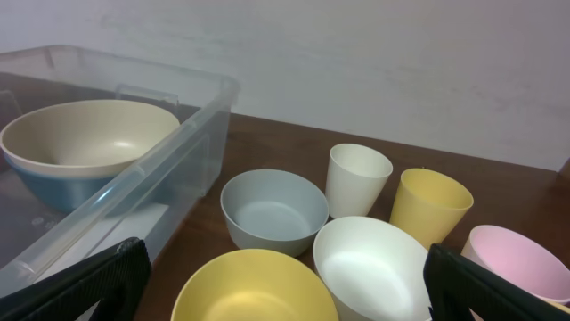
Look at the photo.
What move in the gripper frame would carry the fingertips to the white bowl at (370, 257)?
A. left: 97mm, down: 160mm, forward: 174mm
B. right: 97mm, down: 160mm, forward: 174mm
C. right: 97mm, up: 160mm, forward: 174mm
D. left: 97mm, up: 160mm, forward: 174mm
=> B
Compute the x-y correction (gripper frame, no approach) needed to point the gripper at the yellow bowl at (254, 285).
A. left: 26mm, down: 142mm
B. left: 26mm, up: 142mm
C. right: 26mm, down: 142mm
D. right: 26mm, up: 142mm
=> A
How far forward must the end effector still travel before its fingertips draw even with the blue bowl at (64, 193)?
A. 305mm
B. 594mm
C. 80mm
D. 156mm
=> D
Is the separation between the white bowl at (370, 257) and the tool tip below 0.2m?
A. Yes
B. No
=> B
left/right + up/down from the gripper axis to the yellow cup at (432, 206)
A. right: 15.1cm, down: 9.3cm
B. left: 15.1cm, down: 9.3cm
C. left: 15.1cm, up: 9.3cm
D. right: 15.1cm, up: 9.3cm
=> A
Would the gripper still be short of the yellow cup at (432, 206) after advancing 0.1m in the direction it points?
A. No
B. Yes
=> B
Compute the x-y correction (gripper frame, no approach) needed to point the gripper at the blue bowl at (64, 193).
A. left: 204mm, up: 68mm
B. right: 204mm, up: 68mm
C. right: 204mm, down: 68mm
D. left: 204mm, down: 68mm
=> D
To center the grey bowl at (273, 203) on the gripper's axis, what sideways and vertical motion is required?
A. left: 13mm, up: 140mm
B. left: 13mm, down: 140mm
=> B
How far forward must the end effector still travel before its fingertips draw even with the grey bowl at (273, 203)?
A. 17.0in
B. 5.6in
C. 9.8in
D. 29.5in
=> C
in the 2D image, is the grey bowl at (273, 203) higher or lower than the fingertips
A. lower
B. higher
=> B
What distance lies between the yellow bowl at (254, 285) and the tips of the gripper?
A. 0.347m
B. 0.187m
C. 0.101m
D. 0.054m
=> B
